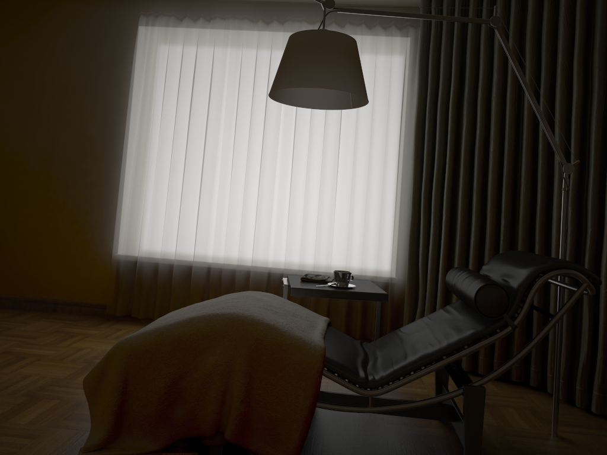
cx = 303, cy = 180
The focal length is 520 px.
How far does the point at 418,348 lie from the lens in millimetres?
1992

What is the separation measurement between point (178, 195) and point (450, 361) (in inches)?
99.9

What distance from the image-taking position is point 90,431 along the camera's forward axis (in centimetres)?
189

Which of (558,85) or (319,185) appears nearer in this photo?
(558,85)

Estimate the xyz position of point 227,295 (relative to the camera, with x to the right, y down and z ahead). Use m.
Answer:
(-0.35, 0.53, 2.42)

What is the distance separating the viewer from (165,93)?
12.8 ft

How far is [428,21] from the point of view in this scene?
3.64 meters

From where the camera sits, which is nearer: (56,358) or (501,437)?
(501,437)

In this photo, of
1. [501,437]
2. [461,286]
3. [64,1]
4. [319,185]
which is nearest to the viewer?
[461,286]

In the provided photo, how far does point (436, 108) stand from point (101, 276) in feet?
9.02

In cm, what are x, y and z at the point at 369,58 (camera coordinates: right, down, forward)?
(48, -89, 382)

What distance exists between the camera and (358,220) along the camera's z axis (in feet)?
12.3

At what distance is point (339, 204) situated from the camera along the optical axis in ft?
12.4

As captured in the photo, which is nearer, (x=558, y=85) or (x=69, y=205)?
(x=558, y=85)

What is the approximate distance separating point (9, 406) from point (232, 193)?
6.41 feet

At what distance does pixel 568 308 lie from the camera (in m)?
1.83

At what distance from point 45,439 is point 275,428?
0.86m

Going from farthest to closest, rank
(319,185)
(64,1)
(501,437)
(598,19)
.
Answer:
(64,1), (319,185), (598,19), (501,437)

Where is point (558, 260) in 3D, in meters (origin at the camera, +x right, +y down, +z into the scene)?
(0.92, 0.29, 1.88)

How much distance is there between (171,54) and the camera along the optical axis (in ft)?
12.9

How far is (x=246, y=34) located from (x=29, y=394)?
2.68m

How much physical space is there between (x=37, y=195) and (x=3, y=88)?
0.89 meters

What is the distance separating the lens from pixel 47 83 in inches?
161
